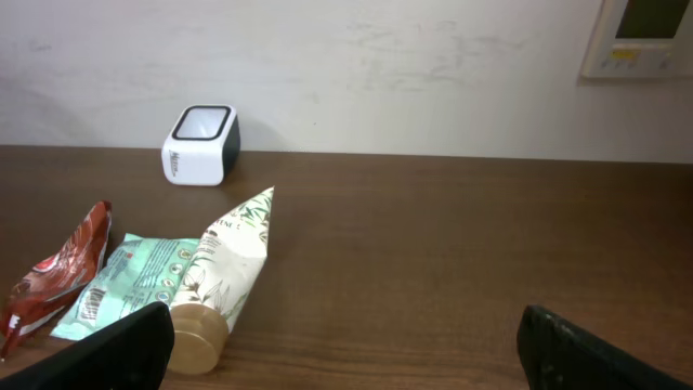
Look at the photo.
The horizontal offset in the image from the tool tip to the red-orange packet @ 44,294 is 10.3 inches left.
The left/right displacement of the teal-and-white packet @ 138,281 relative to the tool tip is 7.0 inches left.
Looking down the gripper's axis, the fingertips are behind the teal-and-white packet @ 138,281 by 6.6 inches.
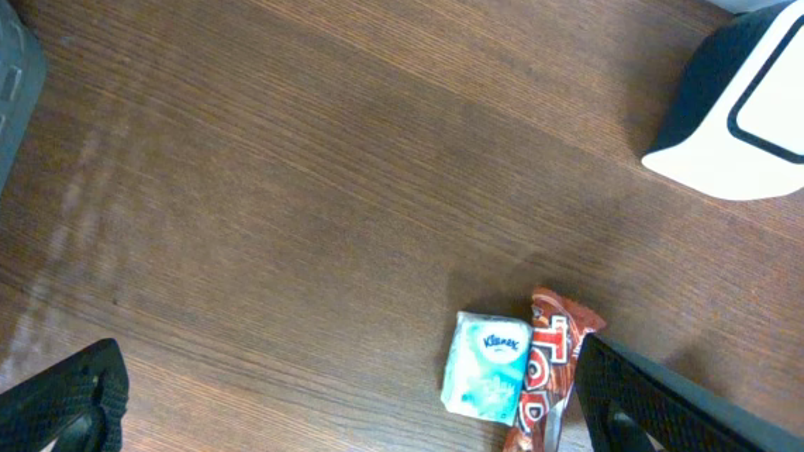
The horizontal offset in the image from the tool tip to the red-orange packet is 6.1 inches right.
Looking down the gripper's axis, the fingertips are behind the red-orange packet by 7.6 inches.
